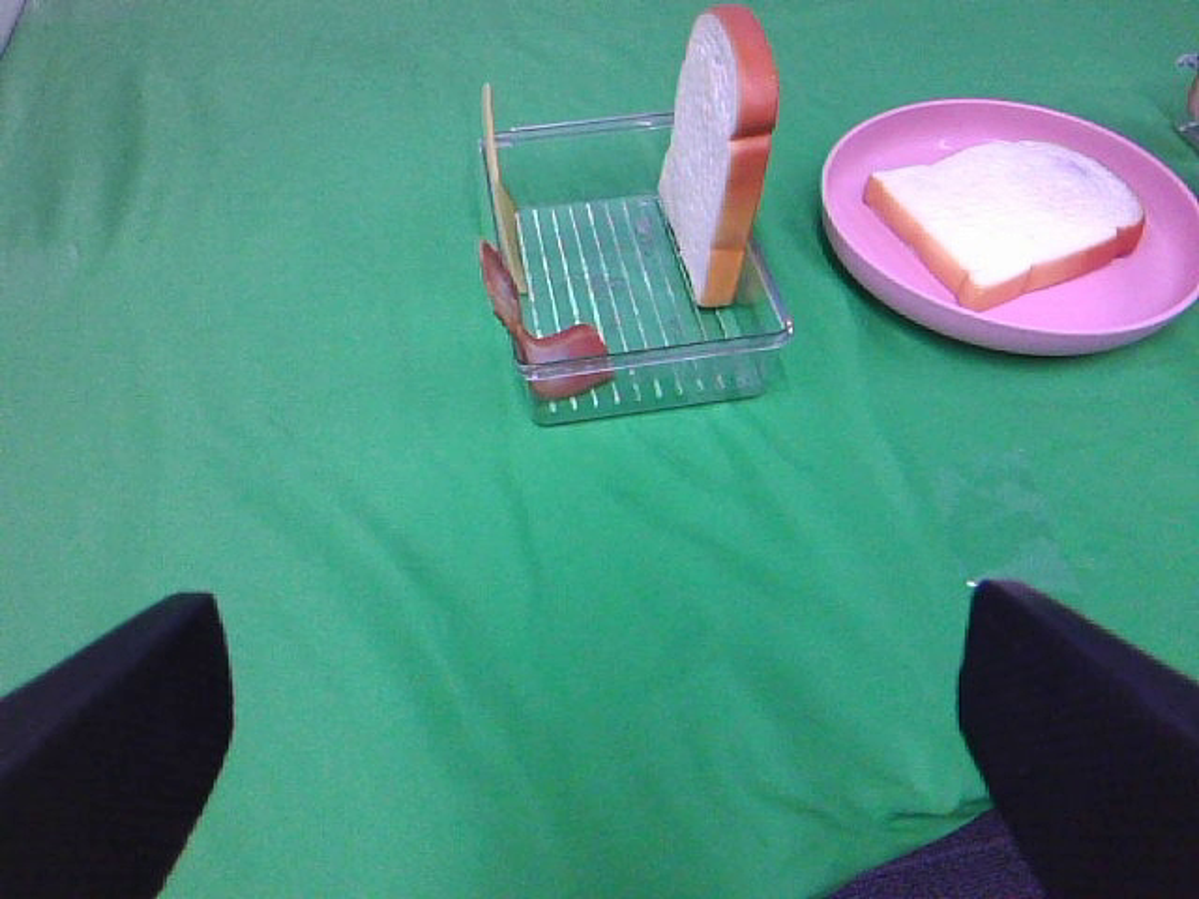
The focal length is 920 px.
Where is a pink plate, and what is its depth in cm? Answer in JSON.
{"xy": [1117, 304], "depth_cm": 50.8}
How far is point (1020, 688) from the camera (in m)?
0.107
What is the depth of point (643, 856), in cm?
33.7
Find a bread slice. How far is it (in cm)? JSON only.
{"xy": [1005, 220], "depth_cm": 51.5}
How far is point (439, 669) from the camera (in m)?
0.383
